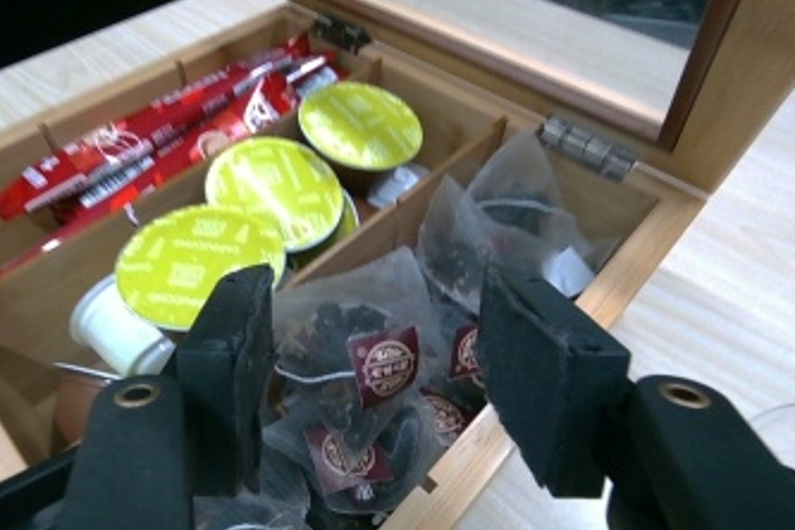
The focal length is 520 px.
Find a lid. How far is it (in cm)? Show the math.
Position in the image: (199, 242)
Endpoints: (125, 299), (266, 223)
Size in the image = √((266 - 125)² + (299 - 223)²) = 160 px
Real size ≈ 5.1 cm
Depth = focal length × real size / size in the image = 520 × 5.1 / 160 = 16.6 cm
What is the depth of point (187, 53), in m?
0.256
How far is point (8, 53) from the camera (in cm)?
57.8
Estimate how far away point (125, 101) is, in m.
0.238
